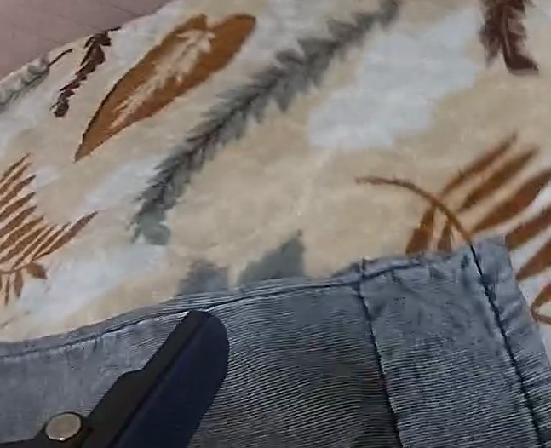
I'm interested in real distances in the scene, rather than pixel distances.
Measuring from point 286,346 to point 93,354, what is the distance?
0.120 m

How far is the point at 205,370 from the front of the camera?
115mm

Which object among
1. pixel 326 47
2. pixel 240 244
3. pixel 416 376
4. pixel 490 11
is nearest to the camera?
pixel 416 376

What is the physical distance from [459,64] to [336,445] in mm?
228

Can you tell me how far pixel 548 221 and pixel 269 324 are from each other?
0.461ft

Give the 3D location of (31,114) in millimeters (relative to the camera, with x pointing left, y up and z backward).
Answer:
(249, 96, -474)

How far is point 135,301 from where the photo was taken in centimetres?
29.1

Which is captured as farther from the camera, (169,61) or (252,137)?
(169,61)

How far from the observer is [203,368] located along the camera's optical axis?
4.46 inches

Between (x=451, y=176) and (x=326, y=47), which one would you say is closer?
(x=451, y=176)

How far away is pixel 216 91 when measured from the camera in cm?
37.2

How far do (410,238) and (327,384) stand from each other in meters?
0.080

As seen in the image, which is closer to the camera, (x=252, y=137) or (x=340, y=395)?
(x=340, y=395)

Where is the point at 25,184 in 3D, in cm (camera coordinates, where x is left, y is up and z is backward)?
(21.6, 2.6, -40.7)

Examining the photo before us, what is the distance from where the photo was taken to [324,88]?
32.7 cm

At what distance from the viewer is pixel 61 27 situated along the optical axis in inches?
20.38

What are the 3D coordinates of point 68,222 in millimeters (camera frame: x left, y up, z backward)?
(150, -3, -354)

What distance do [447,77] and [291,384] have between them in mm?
197

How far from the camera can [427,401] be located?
0.650 ft

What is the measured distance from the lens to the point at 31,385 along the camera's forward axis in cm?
28.4

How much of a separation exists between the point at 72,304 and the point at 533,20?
347mm

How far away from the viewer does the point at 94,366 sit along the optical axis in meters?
0.278

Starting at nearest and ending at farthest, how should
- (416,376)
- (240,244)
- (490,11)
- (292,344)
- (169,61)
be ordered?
(416,376) → (292,344) → (240,244) → (490,11) → (169,61)
